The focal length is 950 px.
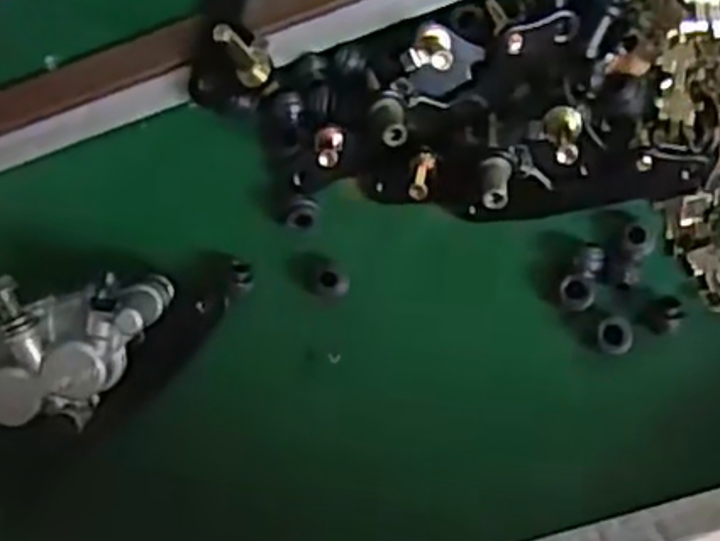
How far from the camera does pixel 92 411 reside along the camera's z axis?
1.461 feet

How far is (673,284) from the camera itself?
430 millimetres

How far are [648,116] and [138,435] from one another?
0.920ft

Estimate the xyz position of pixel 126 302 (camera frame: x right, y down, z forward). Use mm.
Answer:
(-103, 15, 421)

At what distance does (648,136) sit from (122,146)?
257 millimetres

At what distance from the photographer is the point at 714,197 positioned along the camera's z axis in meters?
0.430

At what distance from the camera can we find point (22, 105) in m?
0.504

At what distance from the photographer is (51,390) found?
427 mm

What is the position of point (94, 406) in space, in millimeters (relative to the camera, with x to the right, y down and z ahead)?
(-125, 64, 448)

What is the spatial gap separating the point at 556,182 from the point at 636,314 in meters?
0.070

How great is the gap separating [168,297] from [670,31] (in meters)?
0.262

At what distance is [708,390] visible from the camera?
0.424 meters

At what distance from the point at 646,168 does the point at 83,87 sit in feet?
0.927

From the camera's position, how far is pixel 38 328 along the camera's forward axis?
431mm

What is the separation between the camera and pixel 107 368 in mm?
431

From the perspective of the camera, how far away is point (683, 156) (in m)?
0.417

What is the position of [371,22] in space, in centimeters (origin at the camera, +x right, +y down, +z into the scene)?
(0.6, -11.8, 46.2)
